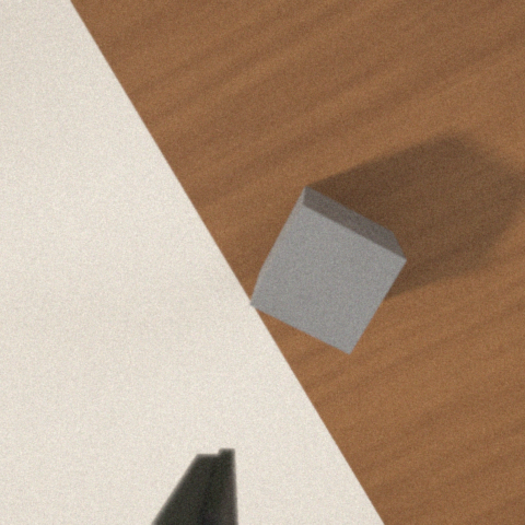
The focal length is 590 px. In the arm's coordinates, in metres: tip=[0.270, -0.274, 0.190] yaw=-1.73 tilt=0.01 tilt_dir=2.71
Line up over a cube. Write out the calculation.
Cube: pixel (328, 271)
Where the gripper would land: (351, 290)
Gap right in the image ≈ -0.007 m
Gap up in the image ≈ 0.006 m
Image right, in the arm's axes = (cos(yaw), sin(yaw)) = (cos(-1.73), sin(-1.73)) = (-0.159, -0.987)
Image up, in the arm's axes = (-sin(yaw), cos(yaw)) = (0.987, -0.159)
Move = gap right × image right + gap up × image up = -0.007 × (-0.159, -0.987) + 0.006 × (0.987, -0.159) = (0.007, 0.006) m
New position = tip + move = (0.270, -0.274) + (0.007, 0.006) = (0.277, -0.268) m
Length of the move = √(0.007² + 0.006²) = 0.009 m
Lined up already (within 0.02 m)? 0.009 < 0.02, so yes
